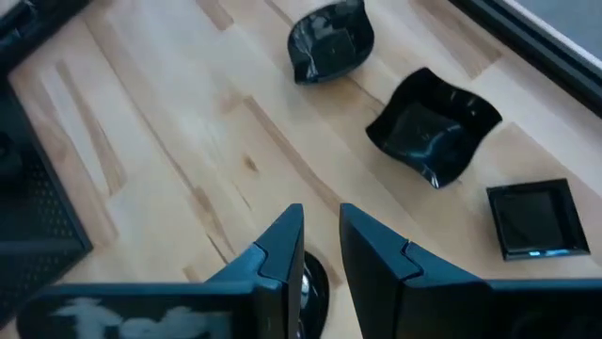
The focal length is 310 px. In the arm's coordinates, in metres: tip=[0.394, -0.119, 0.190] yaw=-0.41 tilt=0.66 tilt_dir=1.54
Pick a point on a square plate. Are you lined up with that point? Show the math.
Square plate: at (536, 217)
Where the gripper would land if lowered vertically: (367, 236)
Offset right in the image ≈ 0.143 m
Offset up in the image ≈ 0.015 m
Image right, in the arm's axes = (cos(yaw), sin(yaw)) = (cos(-0.41), sin(-0.41)) = (0.917, -0.399)
Image up, in the arm's axes = (-sin(yaw), cos(yaw)) = (0.399, 0.917)
Move = offset right · image right + offset up · image up = 0.143 · (0.917, -0.399) + 0.015 · (0.399, 0.917) = (0.137, -0.043) m
Target = tip + move = (0.394, -0.119) + (0.137, -0.043) = (0.531, -0.162) m
Distance to move = √(0.137² + (-0.043)²) = 0.144 m
Lined up (within 0.02 m)? 0.144 ≥ 0.02, so no
